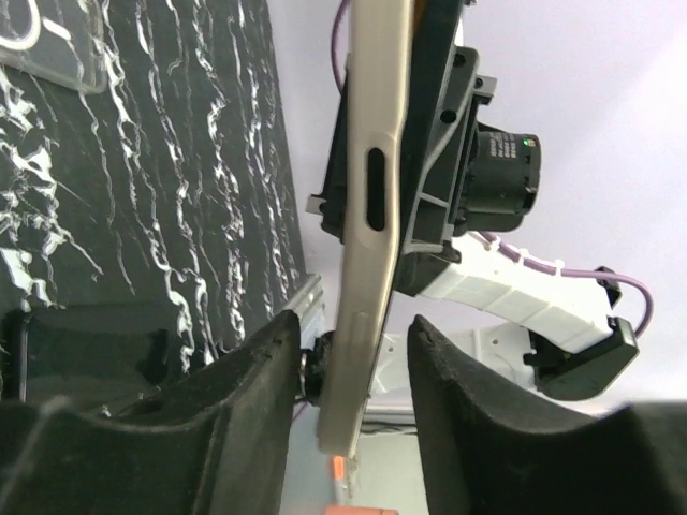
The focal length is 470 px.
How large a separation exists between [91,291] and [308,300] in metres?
0.492

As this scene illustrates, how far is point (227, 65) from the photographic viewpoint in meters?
0.569

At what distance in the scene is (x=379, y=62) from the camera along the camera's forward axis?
9.4 centimetres

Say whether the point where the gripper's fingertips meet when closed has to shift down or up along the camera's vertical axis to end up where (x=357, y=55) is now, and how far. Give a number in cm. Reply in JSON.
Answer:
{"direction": "up", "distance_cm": 6.0}

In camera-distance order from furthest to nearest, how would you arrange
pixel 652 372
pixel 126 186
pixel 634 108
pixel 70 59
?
1. pixel 652 372
2. pixel 634 108
3. pixel 126 186
4. pixel 70 59

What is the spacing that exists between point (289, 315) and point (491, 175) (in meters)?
0.215

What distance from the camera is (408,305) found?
84.4 centimetres

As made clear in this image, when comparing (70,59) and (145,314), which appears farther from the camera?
(145,314)

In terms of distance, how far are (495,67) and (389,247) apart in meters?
0.678

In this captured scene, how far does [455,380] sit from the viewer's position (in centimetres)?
8.6

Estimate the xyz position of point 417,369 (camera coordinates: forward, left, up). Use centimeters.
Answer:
(11.2, -1.8, -2.7)

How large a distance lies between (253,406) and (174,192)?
1.333 feet

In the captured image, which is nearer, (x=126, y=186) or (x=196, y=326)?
(x=126, y=186)

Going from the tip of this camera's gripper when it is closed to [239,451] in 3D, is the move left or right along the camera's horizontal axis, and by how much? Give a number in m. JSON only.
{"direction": "left", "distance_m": 0.018}

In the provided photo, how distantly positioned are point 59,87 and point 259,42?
407 mm

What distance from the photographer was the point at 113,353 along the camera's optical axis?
35.6 centimetres

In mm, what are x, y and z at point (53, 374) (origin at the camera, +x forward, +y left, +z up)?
(300, 186, -75)

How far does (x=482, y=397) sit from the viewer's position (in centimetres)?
7.6

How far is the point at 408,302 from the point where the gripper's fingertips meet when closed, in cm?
70.5

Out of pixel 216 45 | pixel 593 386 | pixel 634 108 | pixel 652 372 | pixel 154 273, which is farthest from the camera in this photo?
pixel 652 372

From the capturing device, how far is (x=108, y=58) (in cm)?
37.2

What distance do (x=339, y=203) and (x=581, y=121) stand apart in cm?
60.6

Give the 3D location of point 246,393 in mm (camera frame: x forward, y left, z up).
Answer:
(80, 17, -23)

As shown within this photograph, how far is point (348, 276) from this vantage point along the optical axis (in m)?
0.117

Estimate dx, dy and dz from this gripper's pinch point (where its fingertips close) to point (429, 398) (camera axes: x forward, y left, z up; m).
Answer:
(-0.056, -0.015, -0.009)

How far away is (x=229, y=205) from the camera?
0.558 m

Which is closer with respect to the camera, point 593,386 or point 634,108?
point 593,386
